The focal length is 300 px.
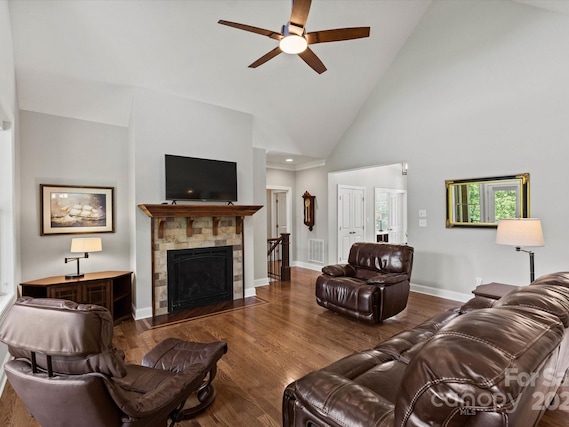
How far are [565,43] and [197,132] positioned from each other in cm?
511

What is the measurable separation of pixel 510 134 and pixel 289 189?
16.3 ft

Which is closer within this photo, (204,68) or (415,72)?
(204,68)

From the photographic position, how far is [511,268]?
14.3 feet

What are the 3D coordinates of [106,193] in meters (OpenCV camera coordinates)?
(-2.69, -0.30, 4.63)

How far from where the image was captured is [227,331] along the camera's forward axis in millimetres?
3696

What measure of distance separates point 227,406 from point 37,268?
355cm

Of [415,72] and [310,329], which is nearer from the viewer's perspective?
[310,329]

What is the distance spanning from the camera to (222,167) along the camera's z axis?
4883 mm

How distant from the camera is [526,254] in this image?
13.9ft

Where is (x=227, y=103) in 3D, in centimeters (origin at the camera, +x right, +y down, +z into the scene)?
(-92, -179, 495)

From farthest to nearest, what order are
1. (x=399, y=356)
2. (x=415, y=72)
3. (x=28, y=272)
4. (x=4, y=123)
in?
(x=415, y=72) → (x=28, y=272) → (x=4, y=123) → (x=399, y=356)

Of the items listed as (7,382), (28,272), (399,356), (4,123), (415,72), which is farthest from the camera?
(415,72)

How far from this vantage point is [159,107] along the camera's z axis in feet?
14.4

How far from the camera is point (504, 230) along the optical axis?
350 cm

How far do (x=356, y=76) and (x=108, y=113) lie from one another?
4.18 meters

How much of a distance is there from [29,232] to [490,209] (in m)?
6.54

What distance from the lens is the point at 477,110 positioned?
15.2 ft

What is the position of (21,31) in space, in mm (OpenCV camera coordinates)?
(-2842, -1969, 3321)

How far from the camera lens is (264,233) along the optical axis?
20.1 ft

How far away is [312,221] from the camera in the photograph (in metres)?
7.74

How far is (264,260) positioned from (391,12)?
15.6 ft

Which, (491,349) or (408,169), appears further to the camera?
(408,169)
